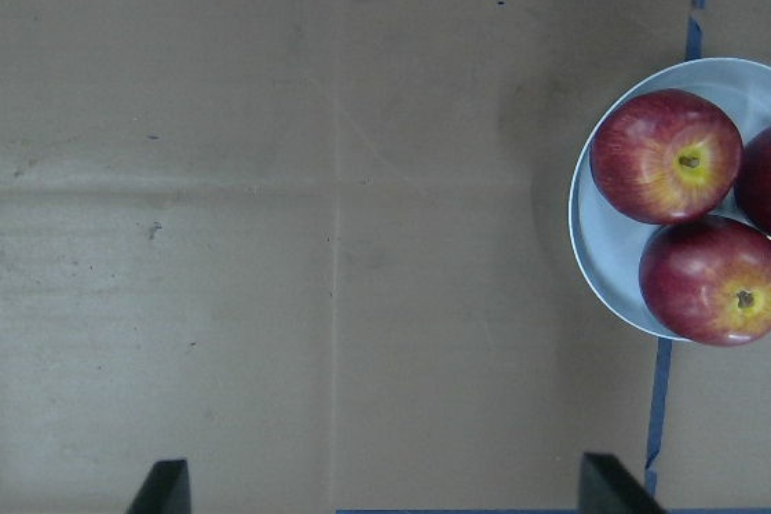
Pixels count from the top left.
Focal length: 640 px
Ignoring sideways offset, the apple at (665, 152) is ahead of the fingertips along the gripper's pointing direction by 0.200 m.
For the jaws to reach the plate at (610, 240), they need to travel 0.170 m to the right, 0.034 m up and 0.264 m forward.
Laterally, the apple at (665, 152) lies away from the gripper tips by 0.171 m to the right.
Viewed through the wrist-mounted camera, the apple at (665, 152) is displaced vertically from the gripper's boresight by 0.089 m up.
